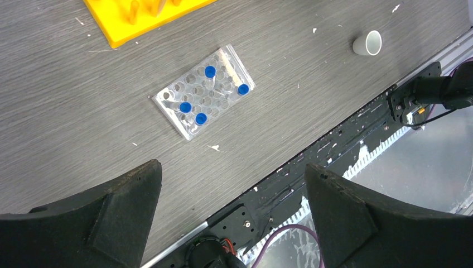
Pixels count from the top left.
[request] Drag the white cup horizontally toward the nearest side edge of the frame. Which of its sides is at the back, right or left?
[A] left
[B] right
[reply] [A]
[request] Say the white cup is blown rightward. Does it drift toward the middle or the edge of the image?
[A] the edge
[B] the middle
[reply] [A]
